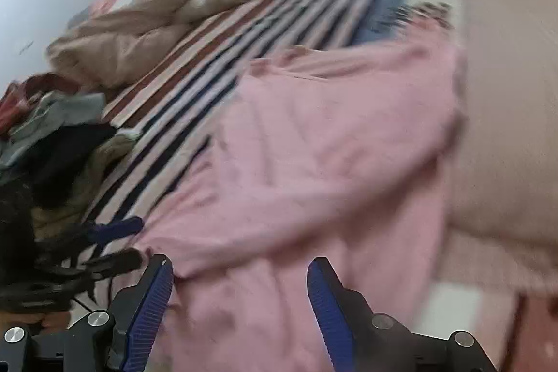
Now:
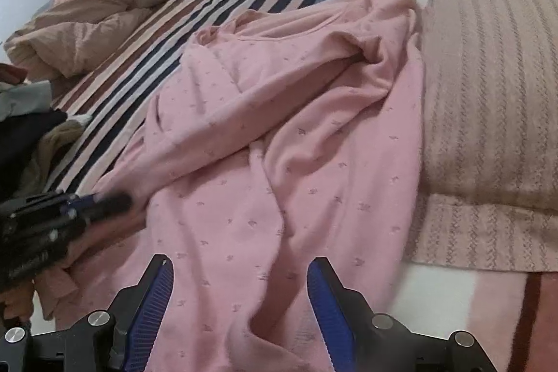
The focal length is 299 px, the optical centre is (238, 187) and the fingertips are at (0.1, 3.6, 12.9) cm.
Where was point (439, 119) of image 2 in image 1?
[466, 170]
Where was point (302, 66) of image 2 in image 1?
[352, 111]
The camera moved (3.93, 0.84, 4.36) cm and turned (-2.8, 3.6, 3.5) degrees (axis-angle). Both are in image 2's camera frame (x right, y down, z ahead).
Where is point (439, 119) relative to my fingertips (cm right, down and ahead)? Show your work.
Match in image 1: (466, 170)
Lens distortion: too large to triangulate
Depth by eye ≈ 13.8 cm
Right of the camera ≈ 11.4 cm
Down from the camera ≈ -3.8 cm
Offset = (right, down, depth) - fingertips = (11.4, -3.8, 13.8) - (0.1, 3.6, 12.9) = (11.3, -7.4, 0.9) cm
Between the fingers? no
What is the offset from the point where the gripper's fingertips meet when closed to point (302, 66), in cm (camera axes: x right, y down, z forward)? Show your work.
Match in image 1: (352, 111)
Lens distortion: too large to triangulate
Depth by eye ≈ 21.6 cm
Right of the camera ≈ 5.1 cm
Down from the camera ≈ -9.4 cm
Offset = (right, down, depth) - fingertips = (5.1, -9.4, 21.6) - (0.1, 3.6, 12.9) = (5.0, -13.0, 8.7) cm
Between the fingers? no
